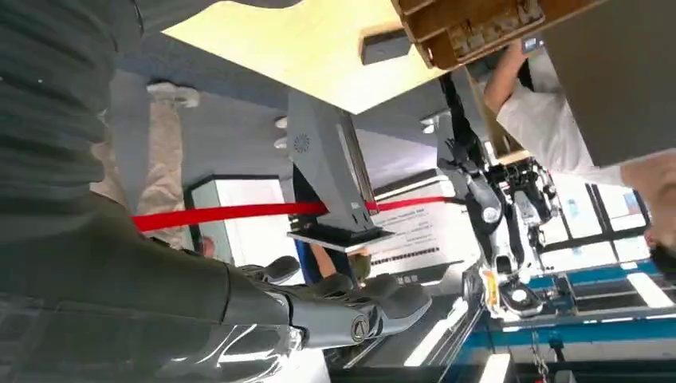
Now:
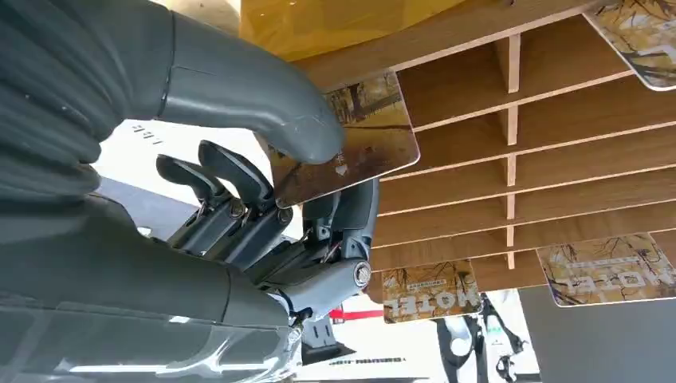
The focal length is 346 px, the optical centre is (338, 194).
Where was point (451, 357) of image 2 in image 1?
[483, 226]
